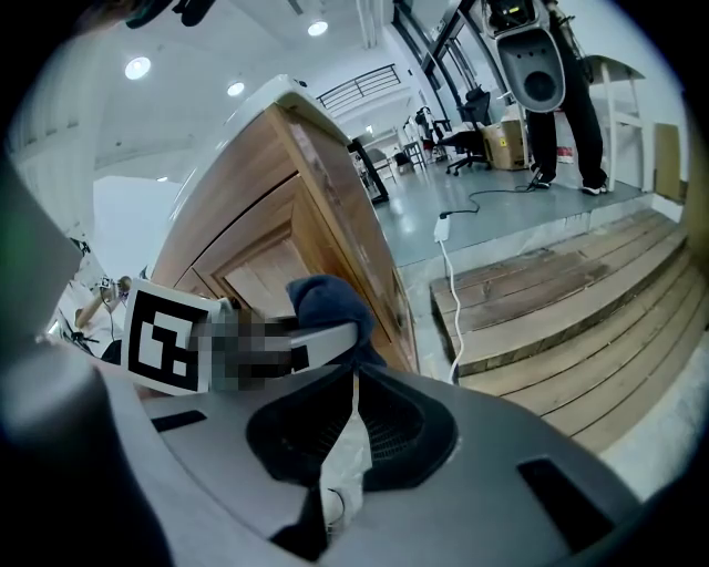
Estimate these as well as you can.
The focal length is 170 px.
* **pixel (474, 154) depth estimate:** 60.2 in
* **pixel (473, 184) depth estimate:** 41.9 in
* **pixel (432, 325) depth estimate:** 26.7 in
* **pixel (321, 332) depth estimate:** 5.2 in
